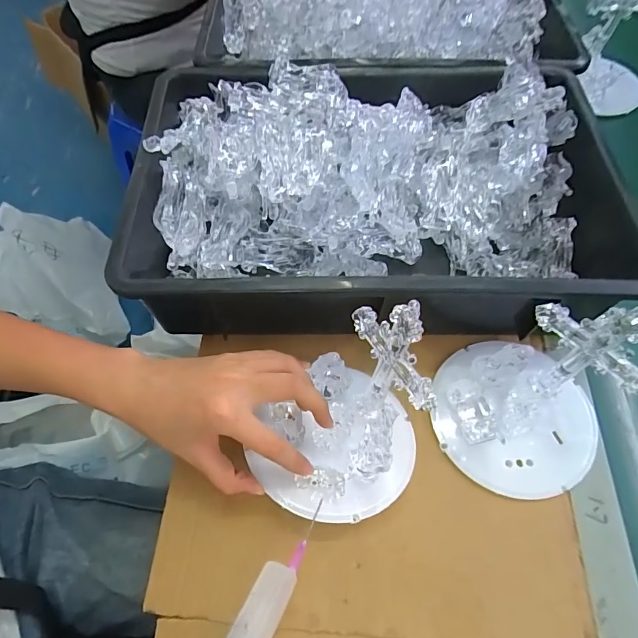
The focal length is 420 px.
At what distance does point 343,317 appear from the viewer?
0.353 m

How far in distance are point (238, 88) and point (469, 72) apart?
0.224m

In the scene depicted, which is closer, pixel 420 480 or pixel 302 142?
pixel 420 480

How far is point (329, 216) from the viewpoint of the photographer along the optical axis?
396mm

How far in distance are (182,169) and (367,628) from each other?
38.7 centimetres

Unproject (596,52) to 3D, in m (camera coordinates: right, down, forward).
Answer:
(0.366, -0.349, 0.603)

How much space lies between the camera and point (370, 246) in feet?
1.307

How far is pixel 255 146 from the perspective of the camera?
14.72 inches

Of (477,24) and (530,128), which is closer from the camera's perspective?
(530,128)

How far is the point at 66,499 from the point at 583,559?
0.459 metres

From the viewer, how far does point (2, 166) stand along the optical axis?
5.203ft

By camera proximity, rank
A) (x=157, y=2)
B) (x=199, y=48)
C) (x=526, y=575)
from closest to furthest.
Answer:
(x=526, y=575), (x=199, y=48), (x=157, y=2)

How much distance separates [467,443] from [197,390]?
0.218 metres

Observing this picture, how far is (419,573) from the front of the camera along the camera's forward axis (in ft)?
0.960

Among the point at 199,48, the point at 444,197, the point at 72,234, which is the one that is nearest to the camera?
the point at 444,197

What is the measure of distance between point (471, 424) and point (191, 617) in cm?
25.1

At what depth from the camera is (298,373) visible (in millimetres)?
266

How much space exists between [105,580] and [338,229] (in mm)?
385

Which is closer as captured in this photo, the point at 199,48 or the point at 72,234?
the point at 199,48

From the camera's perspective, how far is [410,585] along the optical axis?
287 millimetres

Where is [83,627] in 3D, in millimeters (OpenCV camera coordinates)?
(-223, 293, 364)

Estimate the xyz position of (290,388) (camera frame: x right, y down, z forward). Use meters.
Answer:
(-0.018, 0.045, 0.260)

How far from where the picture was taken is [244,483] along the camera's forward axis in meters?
0.275
